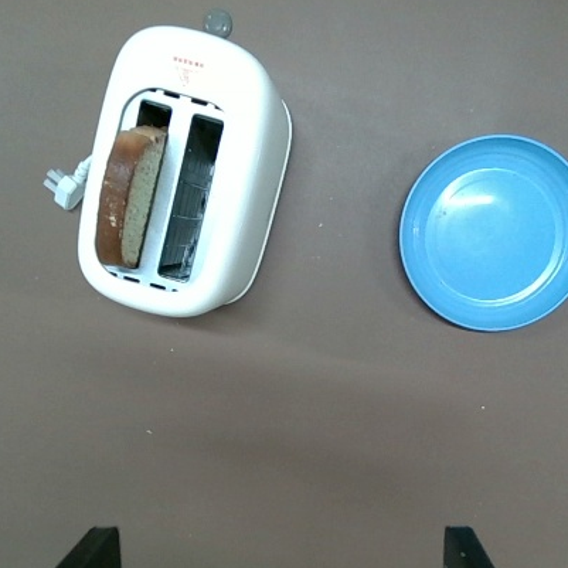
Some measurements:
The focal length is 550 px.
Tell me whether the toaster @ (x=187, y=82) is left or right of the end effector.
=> Left, as far as I can tell.
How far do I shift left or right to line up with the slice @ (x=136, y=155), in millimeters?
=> Something like 117 millimeters to the left.
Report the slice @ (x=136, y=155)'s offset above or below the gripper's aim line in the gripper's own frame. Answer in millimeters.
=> It's 165 millimeters up.
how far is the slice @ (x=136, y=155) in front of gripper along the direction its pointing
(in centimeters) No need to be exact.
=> 23 centimeters from the fingertips.
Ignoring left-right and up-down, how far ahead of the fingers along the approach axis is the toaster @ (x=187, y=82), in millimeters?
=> Approximately 268 millimeters.
